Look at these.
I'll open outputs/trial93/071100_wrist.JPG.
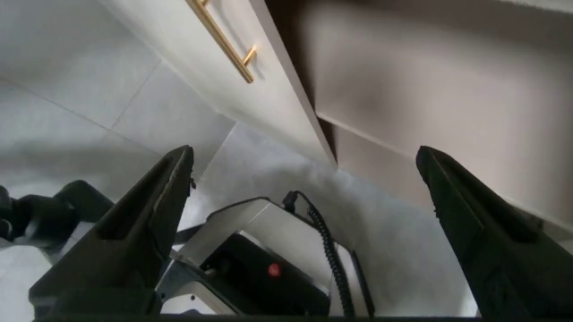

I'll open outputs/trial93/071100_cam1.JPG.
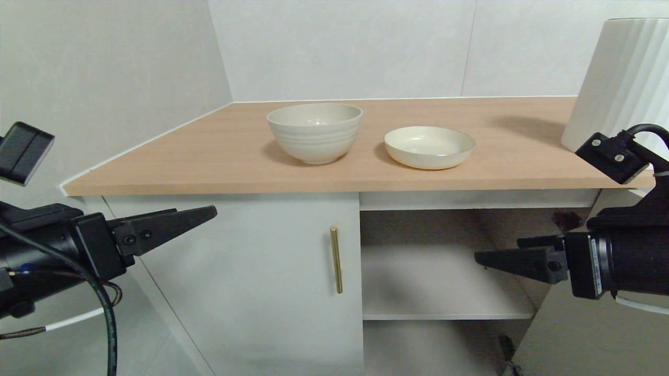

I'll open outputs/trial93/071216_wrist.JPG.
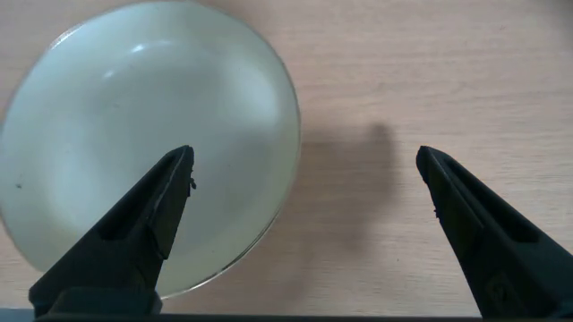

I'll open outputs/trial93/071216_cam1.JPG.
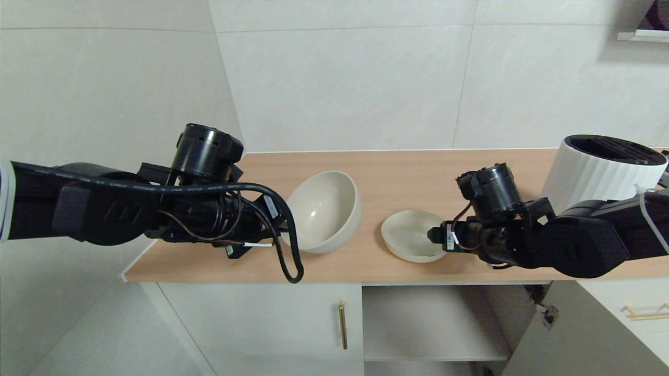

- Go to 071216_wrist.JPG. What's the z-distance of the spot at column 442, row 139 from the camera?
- 0.154 m
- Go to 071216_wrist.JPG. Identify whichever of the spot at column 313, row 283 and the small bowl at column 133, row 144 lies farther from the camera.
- The small bowl at column 133, row 144
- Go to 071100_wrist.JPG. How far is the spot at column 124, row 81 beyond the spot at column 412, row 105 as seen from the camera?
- 0.182 m
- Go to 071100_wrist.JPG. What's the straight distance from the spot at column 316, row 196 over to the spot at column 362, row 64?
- 0.438 m
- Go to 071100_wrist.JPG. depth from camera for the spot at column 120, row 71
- 0.641 m
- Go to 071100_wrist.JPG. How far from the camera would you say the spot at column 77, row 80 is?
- 0.583 m
